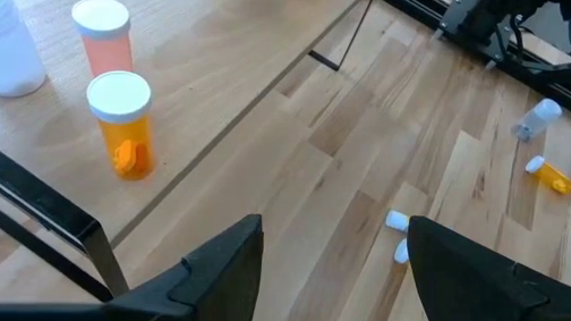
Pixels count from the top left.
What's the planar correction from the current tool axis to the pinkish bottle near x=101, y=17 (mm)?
Left: 116 millimeters / up: 65 millimeters.
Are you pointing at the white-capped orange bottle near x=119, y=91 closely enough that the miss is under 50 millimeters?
No.
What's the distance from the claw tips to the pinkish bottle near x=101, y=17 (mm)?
168 millimeters.
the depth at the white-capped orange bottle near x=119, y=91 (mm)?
163 millimeters.
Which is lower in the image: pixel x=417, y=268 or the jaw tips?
Pixel x=417, y=268.
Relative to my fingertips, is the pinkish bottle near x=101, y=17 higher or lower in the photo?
Higher.
